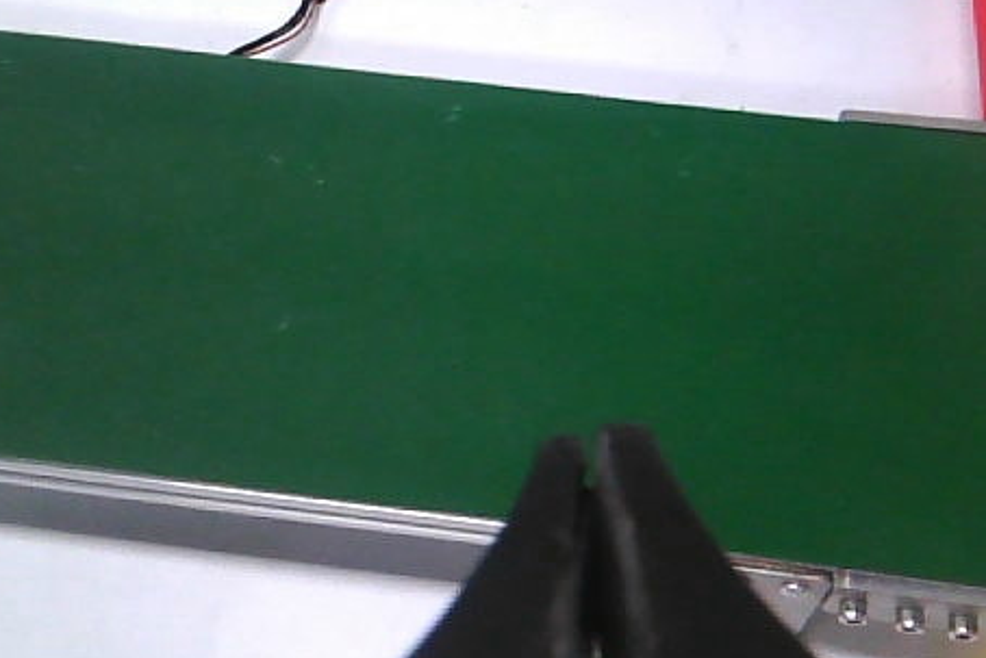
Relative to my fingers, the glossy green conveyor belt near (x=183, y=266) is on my left.
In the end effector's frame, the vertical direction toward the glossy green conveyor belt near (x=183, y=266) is down.
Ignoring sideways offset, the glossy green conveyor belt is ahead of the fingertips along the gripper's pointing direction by 20 cm.
